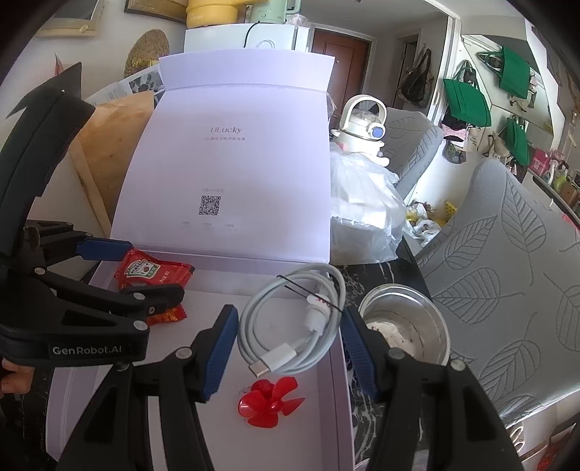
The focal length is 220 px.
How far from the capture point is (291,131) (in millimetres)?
215

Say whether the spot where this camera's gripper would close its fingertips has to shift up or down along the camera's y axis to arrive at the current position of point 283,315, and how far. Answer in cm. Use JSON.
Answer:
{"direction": "down", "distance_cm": 2.8}

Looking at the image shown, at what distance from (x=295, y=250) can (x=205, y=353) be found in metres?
0.133

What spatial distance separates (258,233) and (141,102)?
23.2cm

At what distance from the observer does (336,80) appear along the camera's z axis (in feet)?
9.270

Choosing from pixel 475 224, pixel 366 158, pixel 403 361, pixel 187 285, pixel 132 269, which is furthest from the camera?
pixel 475 224

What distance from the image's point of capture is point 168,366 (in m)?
0.063

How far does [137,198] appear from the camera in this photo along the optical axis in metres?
0.186

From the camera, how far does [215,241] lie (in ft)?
0.620

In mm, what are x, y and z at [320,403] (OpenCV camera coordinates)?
(26, 127, 152)

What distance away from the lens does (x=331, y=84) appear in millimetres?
2894

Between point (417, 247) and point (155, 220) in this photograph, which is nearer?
point (155, 220)

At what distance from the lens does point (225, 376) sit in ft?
0.535

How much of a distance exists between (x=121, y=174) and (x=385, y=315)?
36.6cm

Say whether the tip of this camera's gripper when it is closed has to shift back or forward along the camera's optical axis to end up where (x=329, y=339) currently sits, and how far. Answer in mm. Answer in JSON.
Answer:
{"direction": "back", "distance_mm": 22}

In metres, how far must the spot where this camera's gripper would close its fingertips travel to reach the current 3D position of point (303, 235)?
0.085

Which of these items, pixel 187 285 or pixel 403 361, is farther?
pixel 187 285

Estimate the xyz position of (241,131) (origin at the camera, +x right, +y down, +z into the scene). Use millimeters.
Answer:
(-50, -127, 210)

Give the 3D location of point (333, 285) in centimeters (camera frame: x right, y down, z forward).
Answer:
(2.6, 2.0, 12.7)

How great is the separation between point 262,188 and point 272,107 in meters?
0.112

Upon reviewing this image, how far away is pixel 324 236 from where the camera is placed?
0.200 m

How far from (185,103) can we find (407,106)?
233.7 centimetres

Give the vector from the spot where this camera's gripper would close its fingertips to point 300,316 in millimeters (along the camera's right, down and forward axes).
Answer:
(11, 29, 88)

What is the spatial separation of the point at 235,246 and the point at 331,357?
121mm

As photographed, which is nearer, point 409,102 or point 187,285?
point 187,285

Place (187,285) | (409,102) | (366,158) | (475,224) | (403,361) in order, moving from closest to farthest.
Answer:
(403,361), (187,285), (366,158), (475,224), (409,102)

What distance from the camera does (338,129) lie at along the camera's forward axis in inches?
14.64
